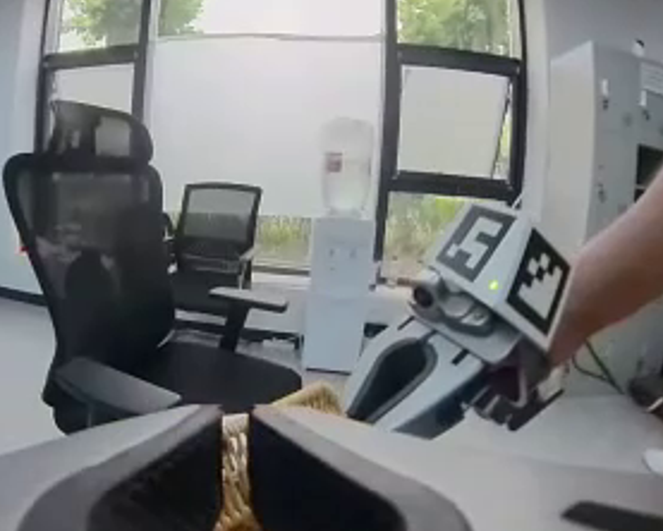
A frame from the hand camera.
I want the depth gap: how far behind the point at <46, 237> is the point at <297, 266>? Use inches. Format: JSON
Answer: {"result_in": 73.5}
please estimate depth for the point at <254, 395>
Use inches. Format: JSON
Answer: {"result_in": 35.3}
Are the camera and the point at <70, 226> separated by more than 12 inches? Format: JSON
Answer: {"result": true}
Depth of the point at <92, 135> from the viewer? Use inches. Format: JSON
Answer: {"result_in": 29.1}
Between the point at <5, 376> and the point at <297, 266>, how far is it? Use inches. Format: JSON
Answer: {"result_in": 73.9}
is the camera less than 160 inches away from the point at <3, 149>
Format: JSON
Answer: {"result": true}
How far does the point at <5, 376> lie from the point of view of this shot? Use inches. Format: JSON
Answer: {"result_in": 50.2}
